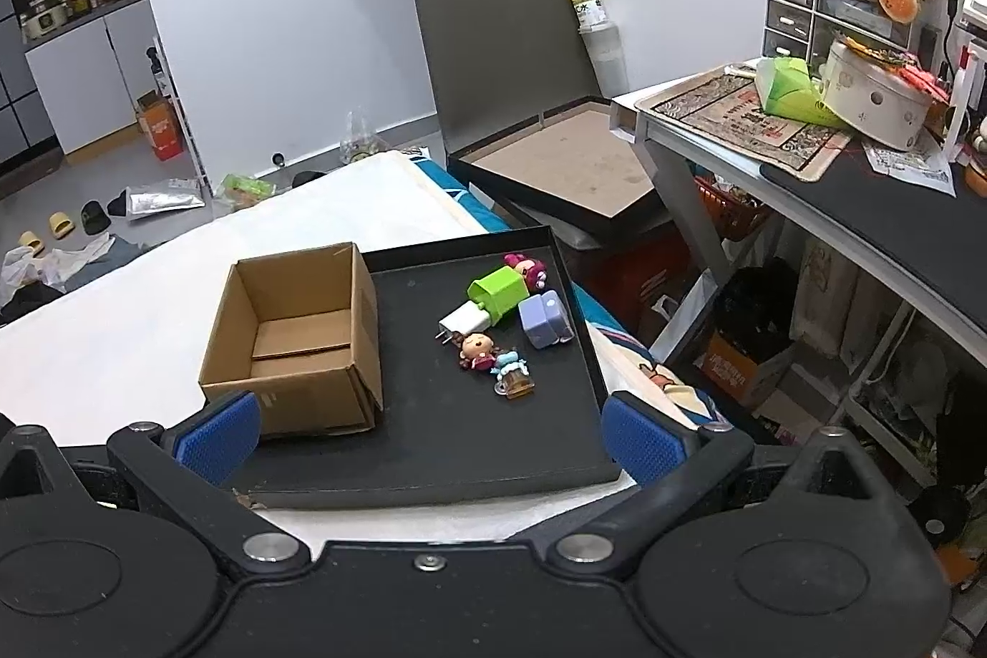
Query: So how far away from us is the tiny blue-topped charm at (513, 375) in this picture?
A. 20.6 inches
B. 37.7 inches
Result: A.
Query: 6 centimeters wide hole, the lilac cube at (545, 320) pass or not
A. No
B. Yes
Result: B.
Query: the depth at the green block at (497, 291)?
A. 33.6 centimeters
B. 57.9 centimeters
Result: B.
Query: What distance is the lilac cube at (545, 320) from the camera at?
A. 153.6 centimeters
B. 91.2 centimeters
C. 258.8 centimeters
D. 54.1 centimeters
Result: D.
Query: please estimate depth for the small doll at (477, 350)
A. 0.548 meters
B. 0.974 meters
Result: A.
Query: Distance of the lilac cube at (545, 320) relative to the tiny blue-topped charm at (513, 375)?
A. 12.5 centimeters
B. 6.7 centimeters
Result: B.
